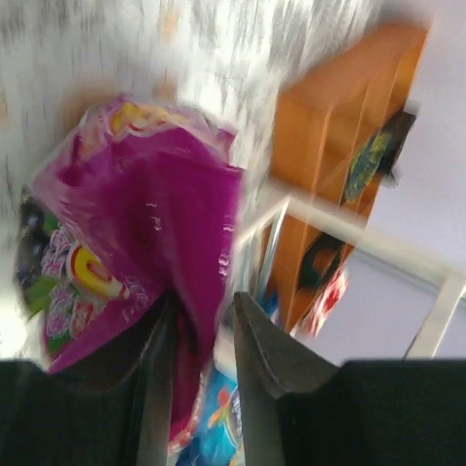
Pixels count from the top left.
**Question:** Estimate how far from the lens the bag near (134, 196) is. [metres]
**Answer:** 0.133

**Question:** Align with the bag near (134, 196): left or right?
**Answer:** left

